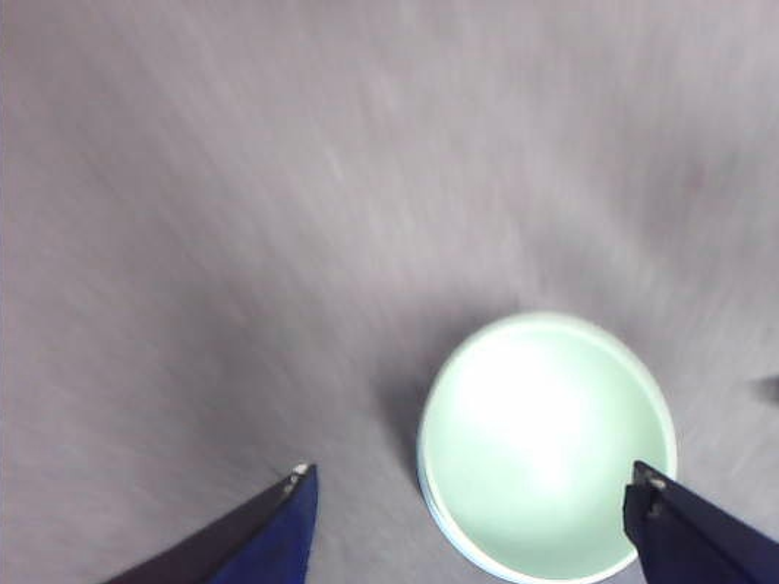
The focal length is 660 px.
sideways move to the green bowl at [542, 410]: 5 cm right
gripper advance to level with the green bowl: 28 cm
